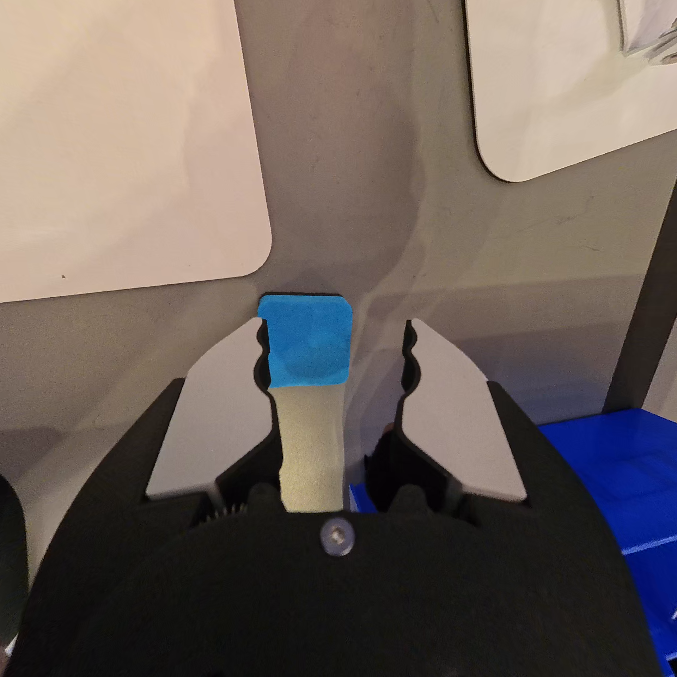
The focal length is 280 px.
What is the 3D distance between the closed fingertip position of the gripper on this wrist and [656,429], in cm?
28.3

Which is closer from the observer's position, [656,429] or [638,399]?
[656,429]

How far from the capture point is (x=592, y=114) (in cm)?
16.0

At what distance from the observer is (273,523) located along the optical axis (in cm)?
5.1

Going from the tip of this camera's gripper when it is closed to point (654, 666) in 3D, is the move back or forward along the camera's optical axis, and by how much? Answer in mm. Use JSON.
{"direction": "back", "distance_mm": 104}

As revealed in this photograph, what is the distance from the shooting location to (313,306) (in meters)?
0.152

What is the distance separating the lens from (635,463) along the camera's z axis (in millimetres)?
195

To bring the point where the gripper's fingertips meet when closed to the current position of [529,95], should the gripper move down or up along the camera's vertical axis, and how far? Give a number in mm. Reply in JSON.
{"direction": "up", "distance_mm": 120}

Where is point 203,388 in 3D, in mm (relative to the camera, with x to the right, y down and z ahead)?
(-41, 15, 85)

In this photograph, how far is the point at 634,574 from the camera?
0.288m

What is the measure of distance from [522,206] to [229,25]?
175 mm

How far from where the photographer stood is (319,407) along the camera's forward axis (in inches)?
7.65

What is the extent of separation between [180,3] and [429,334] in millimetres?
165

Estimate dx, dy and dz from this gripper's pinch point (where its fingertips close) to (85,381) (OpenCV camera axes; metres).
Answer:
(-0.139, 0.032, 0.012)

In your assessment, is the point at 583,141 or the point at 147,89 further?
the point at 583,141

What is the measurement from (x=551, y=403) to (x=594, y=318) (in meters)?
0.075

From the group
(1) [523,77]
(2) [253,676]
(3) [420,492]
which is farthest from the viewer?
(1) [523,77]

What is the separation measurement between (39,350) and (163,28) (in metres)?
0.159

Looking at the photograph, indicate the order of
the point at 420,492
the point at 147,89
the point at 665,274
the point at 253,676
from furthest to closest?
the point at 665,274, the point at 147,89, the point at 420,492, the point at 253,676

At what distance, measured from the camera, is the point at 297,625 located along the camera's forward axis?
0.132 feet

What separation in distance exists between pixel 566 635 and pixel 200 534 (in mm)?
57

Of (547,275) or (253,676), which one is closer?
(253,676)

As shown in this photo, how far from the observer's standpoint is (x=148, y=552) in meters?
0.050

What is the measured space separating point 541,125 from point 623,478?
0.725 ft

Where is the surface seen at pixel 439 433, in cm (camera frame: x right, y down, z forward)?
(2.6, 2.5, 7.3)

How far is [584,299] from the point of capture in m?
0.209

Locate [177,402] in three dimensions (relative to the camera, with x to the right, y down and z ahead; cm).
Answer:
(-4.5, 1.8, 8.0)
